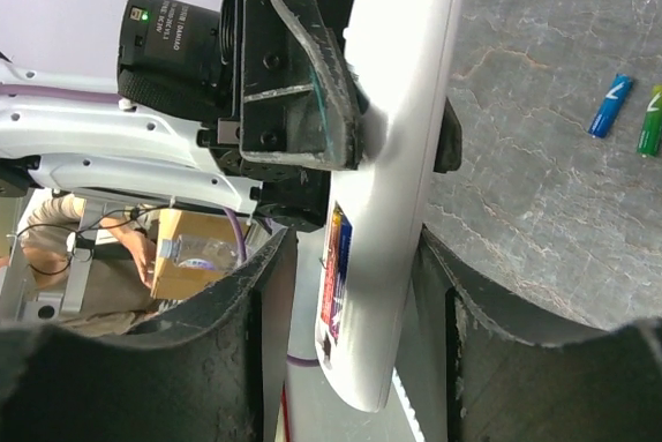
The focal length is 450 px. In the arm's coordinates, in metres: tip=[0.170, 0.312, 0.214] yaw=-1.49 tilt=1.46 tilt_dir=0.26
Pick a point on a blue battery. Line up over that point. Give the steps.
Blue battery: at (600, 127)
Going straight down, the gripper lands at: (352, 235)
Offset right in the picture ≈ -0.005 m (as if seen from straight overhead; perspective puts the point's pixel right of the landing spot)
Offset up in the picture ≈ 0.114 m
Picture right, in the arm's axes = (cos(yaw), sin(yaw)) = (cos(-1.49), sin(-1.49)) = (0.081, -0.997)
Picture up, in the arm's axes = (-sin(yaw), cos(yaw)) = (0.997, 0.081)
Move = offset right * picture right + offset up * picture up = -0.005 * (0.081, -0.997) + 0.114 * (0.997, 0.081) = (0.113, 0.014) m
New position = tip + move = (0.170, 0.312) + (0.113, 0.014) = (0.283, 0.326) m
Length of the move = sqrt(0.113^2 + 0.014^2) = 0.114 m
Lined up before the move (within 0.02 m)? 0.114 >= 0.02, so no
